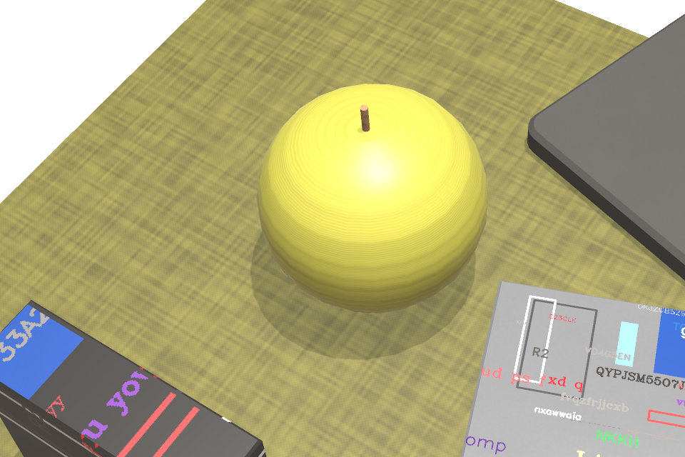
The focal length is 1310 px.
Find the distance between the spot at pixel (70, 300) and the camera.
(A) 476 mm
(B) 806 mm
A
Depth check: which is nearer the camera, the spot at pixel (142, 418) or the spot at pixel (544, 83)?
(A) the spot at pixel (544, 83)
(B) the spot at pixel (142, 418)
B
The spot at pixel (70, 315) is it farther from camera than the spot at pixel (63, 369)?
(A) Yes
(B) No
A
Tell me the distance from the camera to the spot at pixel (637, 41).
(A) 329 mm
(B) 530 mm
B
